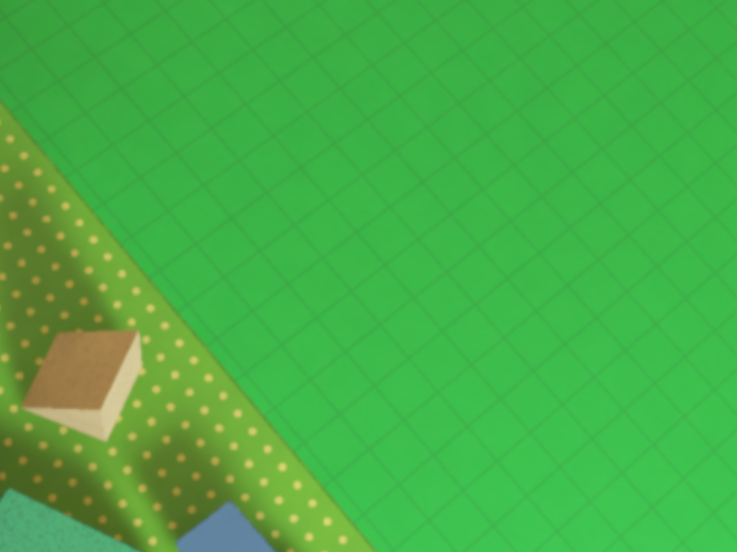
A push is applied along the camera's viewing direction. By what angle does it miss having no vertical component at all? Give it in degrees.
71
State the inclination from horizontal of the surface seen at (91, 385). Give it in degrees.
55
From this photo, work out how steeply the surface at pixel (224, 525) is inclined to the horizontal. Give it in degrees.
22
